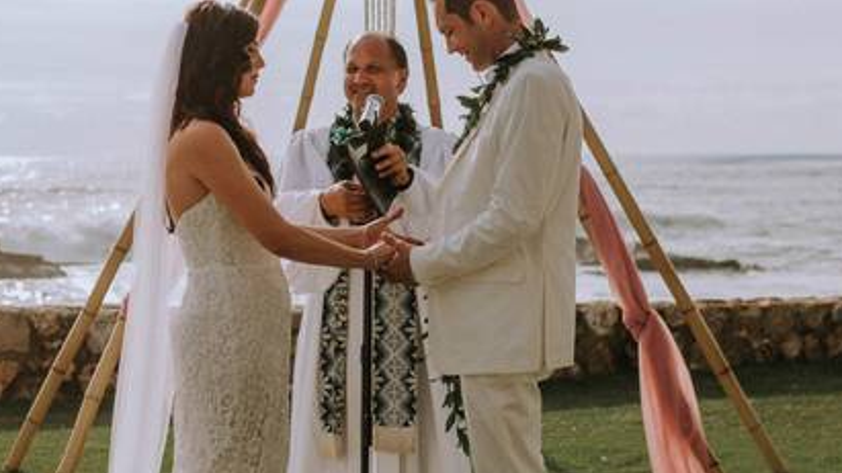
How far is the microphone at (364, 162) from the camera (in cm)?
498.0
